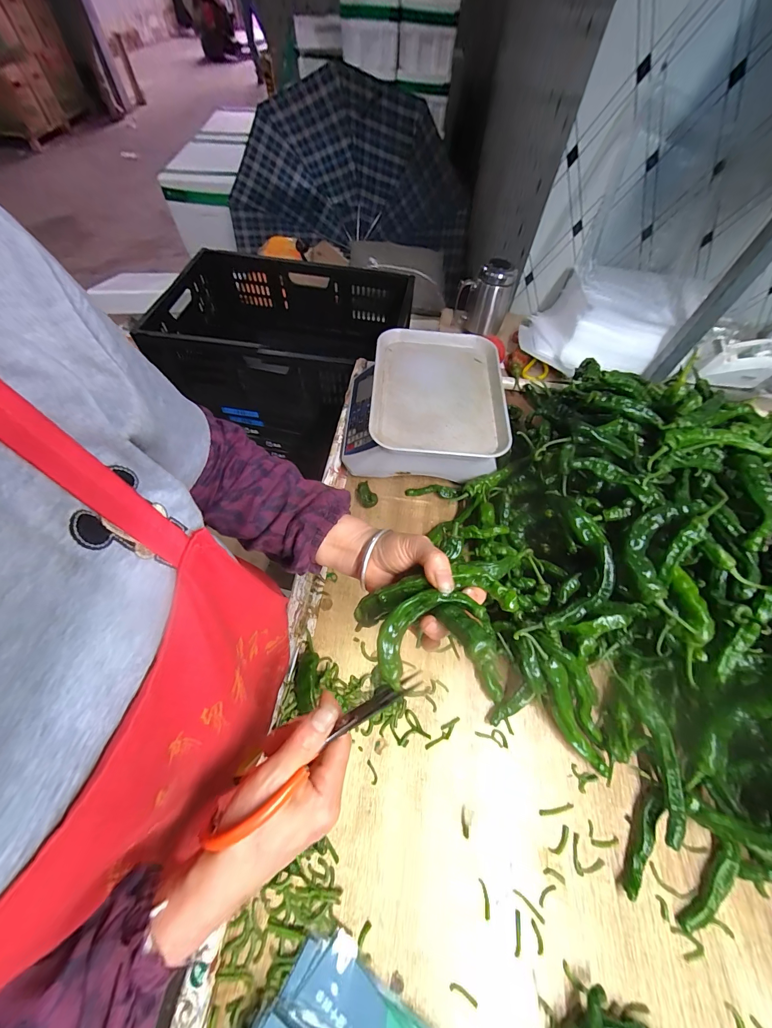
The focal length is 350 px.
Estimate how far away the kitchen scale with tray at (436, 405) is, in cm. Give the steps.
Endpoints: (344, 431), (511, 432)
Physical span ≈ 29.1 cm
Span in the image = √((511 − 344)² + (432 − 431)²) = 167 px
Depth = focal length × physical span / span in the image = 350 × 29.1 / 167 = 61.0 cm
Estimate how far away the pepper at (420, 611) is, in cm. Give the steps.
Endpoints: (378, 671), (469, 590)
Physical span ≈ 9.6 cm
Span in the image = √((469 − 378)² + (671 − 590)²) = 122 px
Depth = focal length × physical span / span in the image = 350 × 9.6 / 122 = 27.5 cm
